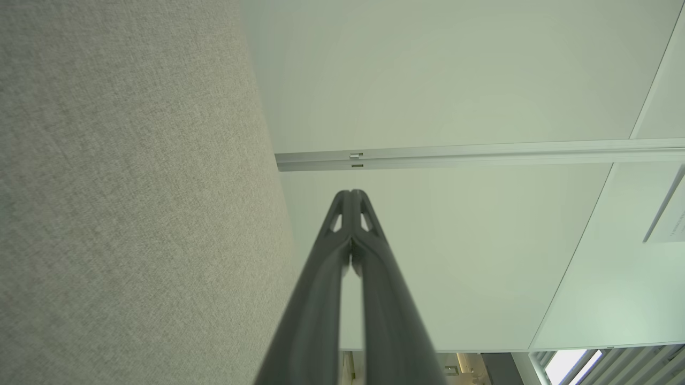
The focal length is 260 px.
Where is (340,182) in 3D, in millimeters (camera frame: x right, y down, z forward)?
(-8, -2, 793)

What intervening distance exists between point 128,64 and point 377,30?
0.546 meters

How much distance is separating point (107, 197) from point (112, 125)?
0.137 feet

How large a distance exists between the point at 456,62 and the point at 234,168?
22.33 inches

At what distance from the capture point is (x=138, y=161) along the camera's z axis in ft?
0.531

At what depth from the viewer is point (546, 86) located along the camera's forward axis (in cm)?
61.6

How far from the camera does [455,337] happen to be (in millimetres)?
1134

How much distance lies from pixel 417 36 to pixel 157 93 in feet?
1.867

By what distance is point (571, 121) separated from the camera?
652 millimetres

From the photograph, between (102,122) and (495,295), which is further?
(495,295)

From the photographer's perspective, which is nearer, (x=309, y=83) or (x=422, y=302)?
(x=309, y=83)

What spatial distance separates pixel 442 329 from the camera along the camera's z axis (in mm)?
1112

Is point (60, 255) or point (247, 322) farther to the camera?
point (247, 322)

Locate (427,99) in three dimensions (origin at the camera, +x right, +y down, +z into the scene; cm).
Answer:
(21.0, -21.0, 64.8)

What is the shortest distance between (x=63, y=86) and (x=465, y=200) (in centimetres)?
85.5

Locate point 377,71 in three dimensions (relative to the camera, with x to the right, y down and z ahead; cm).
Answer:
(8.2, -26.9, 62.4)

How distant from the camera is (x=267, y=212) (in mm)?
364

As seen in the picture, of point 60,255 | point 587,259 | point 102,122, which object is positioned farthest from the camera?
point 587,259

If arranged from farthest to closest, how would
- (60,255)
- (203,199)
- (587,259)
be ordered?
(587,259)
(203,199)
(60,255)

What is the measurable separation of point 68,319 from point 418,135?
0.695 m

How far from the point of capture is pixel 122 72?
152 mm

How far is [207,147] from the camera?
23.4cm

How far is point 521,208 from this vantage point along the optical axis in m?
0.799
